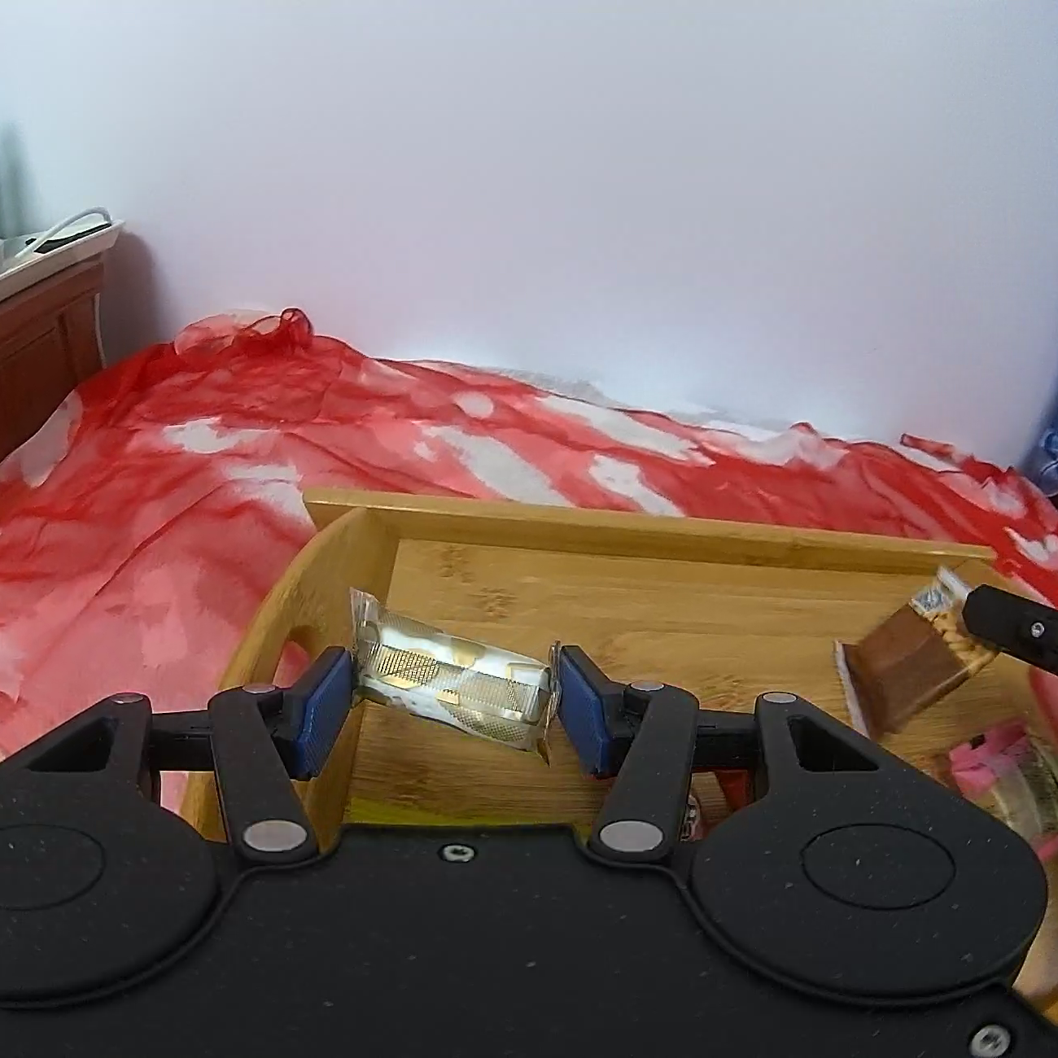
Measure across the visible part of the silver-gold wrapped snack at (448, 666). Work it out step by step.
True size ≈ 2.2 cm
Edge pixels: (430, 719), (460, 636)
Apparent size = sqrt((460 - 430)^2 + (719 - 636)^2) = 88 px
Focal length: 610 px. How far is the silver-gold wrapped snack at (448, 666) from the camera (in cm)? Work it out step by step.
Depth = focal length * true size / apparent size = 610 * 2.2 / 88 = 15.2 cm
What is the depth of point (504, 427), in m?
0.376
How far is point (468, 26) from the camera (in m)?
0.347
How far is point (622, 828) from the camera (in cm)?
6.2
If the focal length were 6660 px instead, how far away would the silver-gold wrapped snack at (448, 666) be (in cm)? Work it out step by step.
Depth = focal length * true size / apparent size = 6660 * 2.2 / 88 = 166.5 cm
